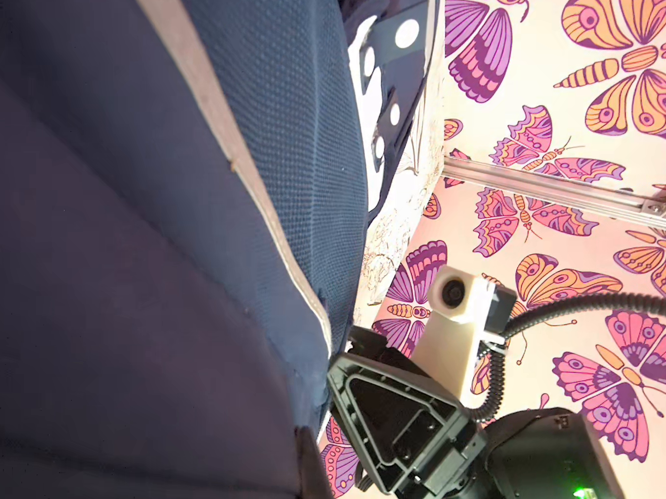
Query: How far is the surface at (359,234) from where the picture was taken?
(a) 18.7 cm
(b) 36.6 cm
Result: a
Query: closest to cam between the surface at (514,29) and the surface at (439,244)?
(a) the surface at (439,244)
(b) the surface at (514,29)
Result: b
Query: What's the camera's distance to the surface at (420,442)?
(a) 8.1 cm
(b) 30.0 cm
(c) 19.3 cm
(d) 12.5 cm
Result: c
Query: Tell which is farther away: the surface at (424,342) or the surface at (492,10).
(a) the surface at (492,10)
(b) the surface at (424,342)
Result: a
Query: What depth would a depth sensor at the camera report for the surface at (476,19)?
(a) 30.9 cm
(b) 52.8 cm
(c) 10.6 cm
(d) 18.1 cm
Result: b
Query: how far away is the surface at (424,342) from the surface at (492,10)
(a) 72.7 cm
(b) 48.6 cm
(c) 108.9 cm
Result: b
